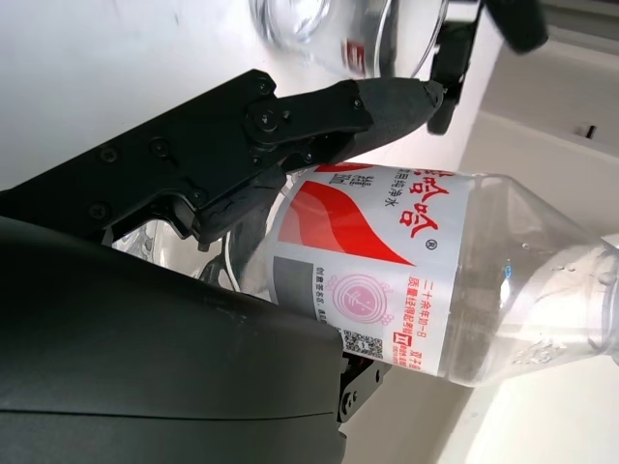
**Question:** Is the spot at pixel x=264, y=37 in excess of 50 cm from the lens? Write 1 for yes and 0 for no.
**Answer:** 0

